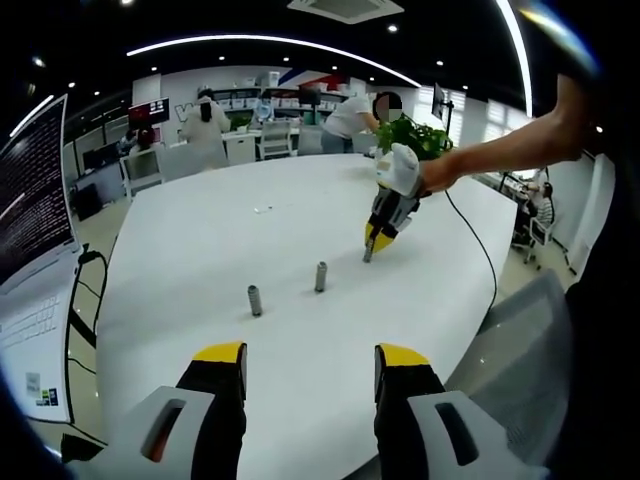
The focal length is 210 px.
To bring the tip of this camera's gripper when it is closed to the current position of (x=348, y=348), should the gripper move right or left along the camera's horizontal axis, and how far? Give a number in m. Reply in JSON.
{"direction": "right", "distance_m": 0.043}

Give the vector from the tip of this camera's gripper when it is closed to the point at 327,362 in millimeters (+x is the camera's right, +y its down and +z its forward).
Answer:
(13, 90, 134)

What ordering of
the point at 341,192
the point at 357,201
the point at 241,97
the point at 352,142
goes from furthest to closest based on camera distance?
the point at 241,97 → the point at 352,142 → the point at 341,192 → the point at 357,201

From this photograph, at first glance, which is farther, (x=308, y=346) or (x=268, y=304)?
(x=268, y=304)

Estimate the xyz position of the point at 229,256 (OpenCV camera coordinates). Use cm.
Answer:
(-17.6, 1.5, 41.4)

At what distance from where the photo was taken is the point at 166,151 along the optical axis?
2.971 feet

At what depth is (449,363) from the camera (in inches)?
9.29

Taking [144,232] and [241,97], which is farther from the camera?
[241,97]

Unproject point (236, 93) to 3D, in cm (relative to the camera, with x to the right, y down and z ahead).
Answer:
(-198.7, -396.6, 403.3)

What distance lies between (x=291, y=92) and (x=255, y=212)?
19.036 feet

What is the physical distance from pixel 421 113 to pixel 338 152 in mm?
4997

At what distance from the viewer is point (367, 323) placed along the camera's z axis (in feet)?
0.996

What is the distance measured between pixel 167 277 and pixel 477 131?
6208mm

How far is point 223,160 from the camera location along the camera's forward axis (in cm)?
122.3

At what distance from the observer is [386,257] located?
44.0 cm

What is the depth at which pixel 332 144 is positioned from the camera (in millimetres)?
1675

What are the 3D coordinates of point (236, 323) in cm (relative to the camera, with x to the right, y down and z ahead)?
(-11.7, 11.1, 28.8)

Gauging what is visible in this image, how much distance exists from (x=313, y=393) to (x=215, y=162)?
137.5cm

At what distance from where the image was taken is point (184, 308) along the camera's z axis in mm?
296

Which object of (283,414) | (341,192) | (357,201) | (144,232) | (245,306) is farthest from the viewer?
(341,192)

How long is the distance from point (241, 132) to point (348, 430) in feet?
12.301

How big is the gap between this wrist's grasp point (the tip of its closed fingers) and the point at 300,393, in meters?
0.152

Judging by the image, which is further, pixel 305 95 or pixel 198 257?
pixel 305 95

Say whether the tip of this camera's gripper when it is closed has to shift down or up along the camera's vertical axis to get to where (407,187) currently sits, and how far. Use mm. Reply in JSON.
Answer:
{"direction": "up", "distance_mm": 155}

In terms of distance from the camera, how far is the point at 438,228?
573 mm

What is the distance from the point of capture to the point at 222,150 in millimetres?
1213

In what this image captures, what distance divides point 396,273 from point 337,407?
0.280 meters
